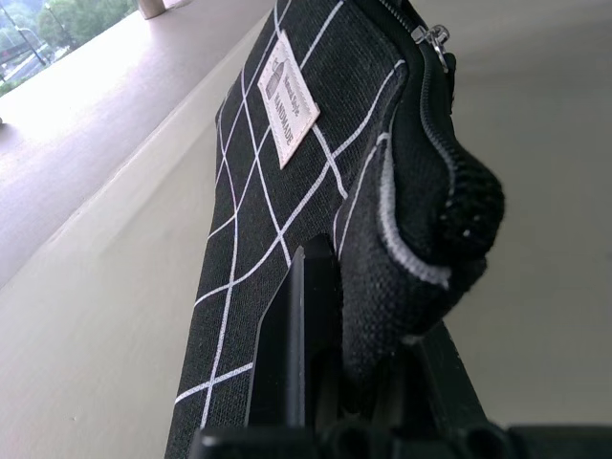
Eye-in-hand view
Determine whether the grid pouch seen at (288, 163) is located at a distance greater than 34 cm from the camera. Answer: nope
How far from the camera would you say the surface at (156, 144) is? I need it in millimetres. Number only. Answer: 273
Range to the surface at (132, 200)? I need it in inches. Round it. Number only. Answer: 9
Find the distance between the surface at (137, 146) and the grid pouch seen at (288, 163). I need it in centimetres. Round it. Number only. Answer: 19
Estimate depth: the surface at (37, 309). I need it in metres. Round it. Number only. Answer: 0.18
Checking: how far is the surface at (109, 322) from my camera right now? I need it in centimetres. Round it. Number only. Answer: 16
